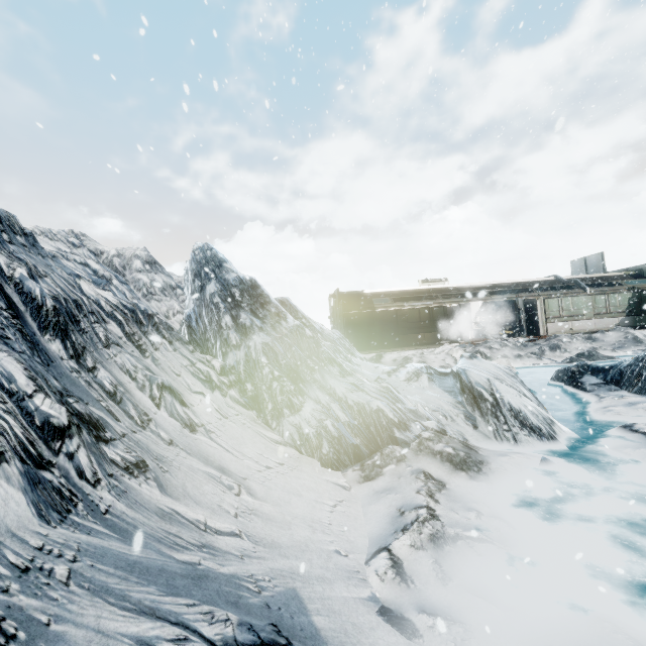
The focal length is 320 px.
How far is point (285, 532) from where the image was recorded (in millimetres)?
3396

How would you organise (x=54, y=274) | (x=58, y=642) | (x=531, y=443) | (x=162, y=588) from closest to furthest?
(x=58, y=642)
(x=162, y=588)
(x=54, y=274)
(x=531, y=443)

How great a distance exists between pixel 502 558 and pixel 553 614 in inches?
24.1

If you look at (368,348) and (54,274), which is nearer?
(54,274)

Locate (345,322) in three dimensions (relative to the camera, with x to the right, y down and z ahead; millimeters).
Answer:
(1537, -34, 21859)

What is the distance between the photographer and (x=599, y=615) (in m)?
2.64

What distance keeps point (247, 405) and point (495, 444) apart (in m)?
4.82

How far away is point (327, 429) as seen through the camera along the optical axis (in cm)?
573

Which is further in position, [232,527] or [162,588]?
[232,527]

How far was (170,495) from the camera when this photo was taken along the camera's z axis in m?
3.14

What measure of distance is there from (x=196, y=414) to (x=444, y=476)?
3862 millimetres

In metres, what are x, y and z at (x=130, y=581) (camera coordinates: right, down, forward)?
(-1.15, 1.55, 1.93)

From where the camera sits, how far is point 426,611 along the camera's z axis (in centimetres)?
265

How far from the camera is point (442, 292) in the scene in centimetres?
2484

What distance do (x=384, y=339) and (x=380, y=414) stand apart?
1658 cm

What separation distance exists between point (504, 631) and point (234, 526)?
242 cm

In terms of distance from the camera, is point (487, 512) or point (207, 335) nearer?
point (487, 512)

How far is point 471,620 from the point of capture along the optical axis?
2.65 m

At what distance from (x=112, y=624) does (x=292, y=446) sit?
4072 millimetres

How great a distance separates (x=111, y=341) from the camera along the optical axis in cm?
470

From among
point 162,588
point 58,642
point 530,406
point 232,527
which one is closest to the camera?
point 58,642

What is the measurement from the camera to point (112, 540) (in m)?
2.23

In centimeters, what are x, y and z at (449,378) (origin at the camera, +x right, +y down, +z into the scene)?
(326, 141, 830)
